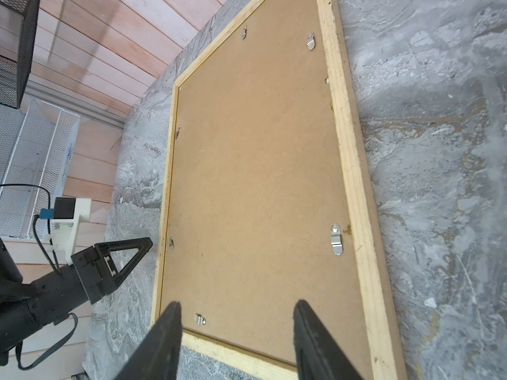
Give me the side offset to the brown backing board located at (x=258, y=197), measured from the fingertips. I need it in centimeters. Return JSON. Use signs: + is right.
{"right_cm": 2.7}
remaining end effector advance to the brown backing board located at (x=258, y=197)? I need it in centimeters. Return JSON.
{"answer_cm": 17.2}
